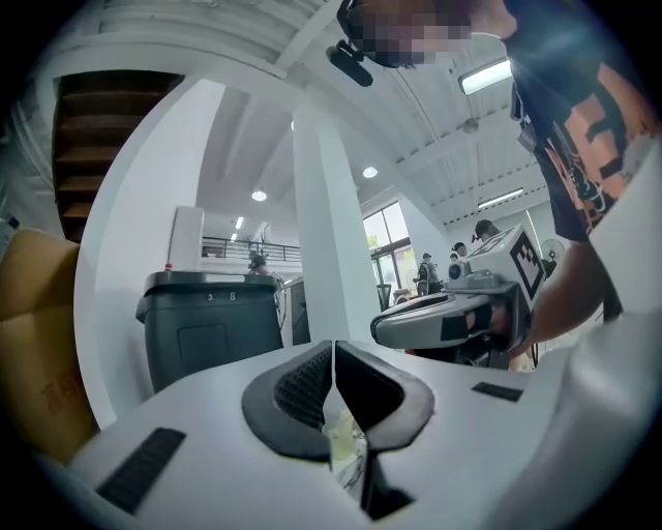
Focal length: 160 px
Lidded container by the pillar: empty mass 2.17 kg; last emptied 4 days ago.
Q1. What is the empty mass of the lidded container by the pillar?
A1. Its empty mass is 2.17 kg.

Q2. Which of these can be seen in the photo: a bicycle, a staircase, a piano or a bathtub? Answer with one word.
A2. Staircase

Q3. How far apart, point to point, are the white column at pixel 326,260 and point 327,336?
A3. around 291 millimetres

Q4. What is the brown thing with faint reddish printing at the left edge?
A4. It looks like a cardboard box.

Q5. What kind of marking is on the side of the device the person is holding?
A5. It has a black-and-white square marker with a blocky, pixel-like pattern.

